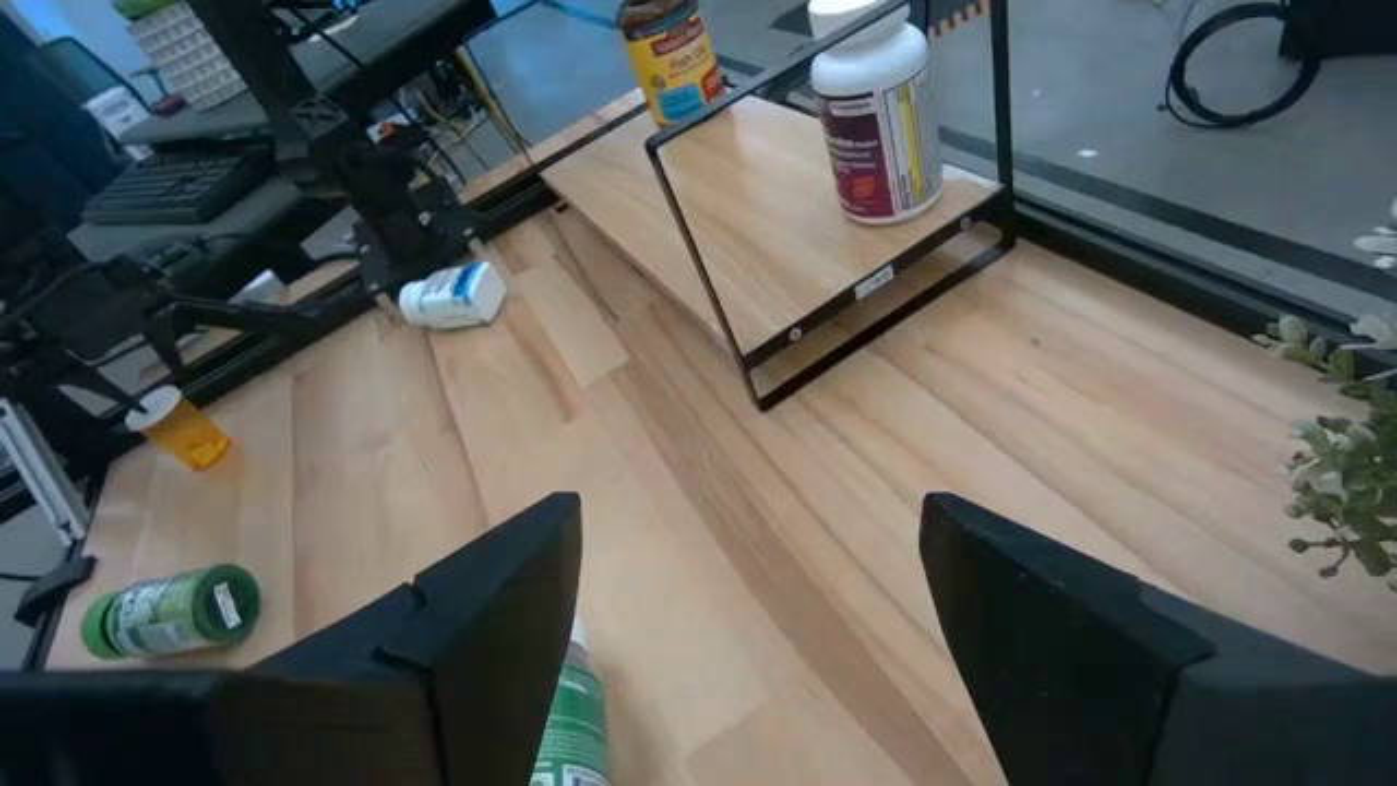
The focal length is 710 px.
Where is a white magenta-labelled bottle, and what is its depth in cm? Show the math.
Location: (869, 75)
Endpoints: (825, 131), (932, 107)
Size in the image = sqrt((932 - 825)**2 + (131 - 107)**2) = 110 px
True size ~ 6.0 cm
Distance = focal length * true size / size in the image = 710 * 6.0 / 110 = 38.7 cm
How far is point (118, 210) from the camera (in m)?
1.04
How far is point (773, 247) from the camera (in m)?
0.47
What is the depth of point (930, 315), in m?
0.44
